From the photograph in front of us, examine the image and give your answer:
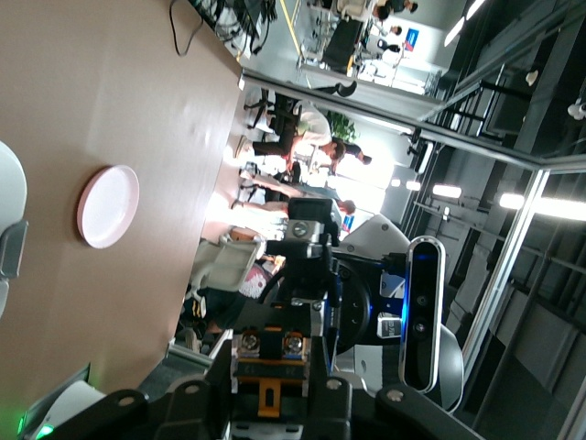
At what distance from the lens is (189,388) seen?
0.116 meters

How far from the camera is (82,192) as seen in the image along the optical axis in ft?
2.235

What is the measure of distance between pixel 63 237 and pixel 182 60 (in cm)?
51.0

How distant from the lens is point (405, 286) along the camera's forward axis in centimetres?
21.5

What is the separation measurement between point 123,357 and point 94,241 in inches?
20.19

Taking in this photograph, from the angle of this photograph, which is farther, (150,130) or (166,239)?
(166,239)

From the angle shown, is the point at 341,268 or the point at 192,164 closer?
the point at 341,268

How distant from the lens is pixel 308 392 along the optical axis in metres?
0.126

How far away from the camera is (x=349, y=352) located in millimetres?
218

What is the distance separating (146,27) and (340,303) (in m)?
0.737

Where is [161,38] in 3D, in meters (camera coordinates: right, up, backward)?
(-0.293, 0.404, -0.769)

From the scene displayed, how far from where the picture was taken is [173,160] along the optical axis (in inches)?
39.70

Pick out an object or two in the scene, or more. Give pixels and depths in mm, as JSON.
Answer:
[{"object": "switch", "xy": [270, 371], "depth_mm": 127}]

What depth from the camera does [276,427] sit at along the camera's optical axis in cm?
12.7

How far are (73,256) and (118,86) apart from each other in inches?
13.75

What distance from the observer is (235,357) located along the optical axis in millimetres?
131

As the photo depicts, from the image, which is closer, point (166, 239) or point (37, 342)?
point (37, 342)

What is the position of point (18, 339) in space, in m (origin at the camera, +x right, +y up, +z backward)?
(-0.500, -0.209, -0.636)
